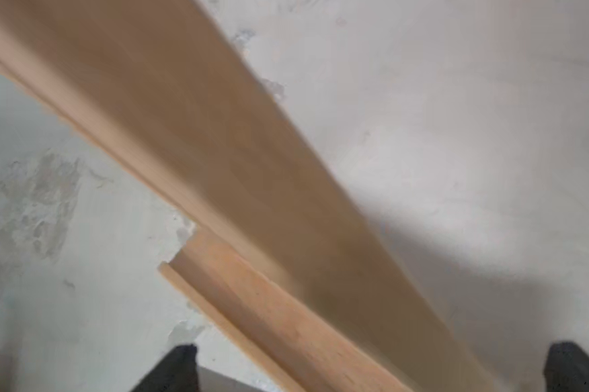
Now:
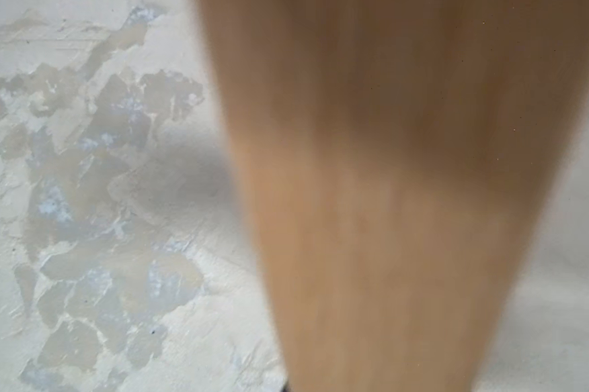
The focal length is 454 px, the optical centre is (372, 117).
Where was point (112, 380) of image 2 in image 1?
hidden
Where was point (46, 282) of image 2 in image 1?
hidden
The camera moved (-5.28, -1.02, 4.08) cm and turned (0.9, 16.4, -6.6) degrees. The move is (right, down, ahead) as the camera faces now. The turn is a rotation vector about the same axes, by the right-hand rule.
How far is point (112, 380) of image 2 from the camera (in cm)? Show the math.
In image 1: hidden, so can't triangulate
Estimated depth ≈ 19.6 cm
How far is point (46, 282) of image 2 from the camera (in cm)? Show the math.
In image 1: hidden, so can't triangulate
Estimated depth ≈ 21.5 cm
